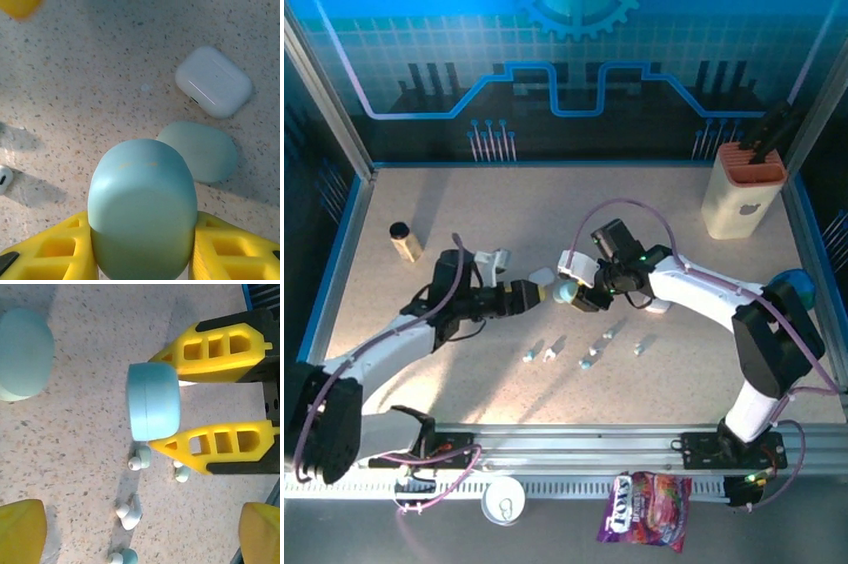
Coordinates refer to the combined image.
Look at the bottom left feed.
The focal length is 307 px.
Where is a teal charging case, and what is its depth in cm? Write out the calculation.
Position in the image: (154, 402)
Edge pixels: (150, 362), (157, 438)
Size in the image = √((157 - 150)² + (438 - 362)²) = 76 px
Physical size ≈ 3.7 cm
Distance = focal length · physical size / size in the image = 307 · 3.7 / 76 = 14.9 cm
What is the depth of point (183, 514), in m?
0.34
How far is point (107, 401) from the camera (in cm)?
27.6
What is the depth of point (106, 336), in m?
0.29
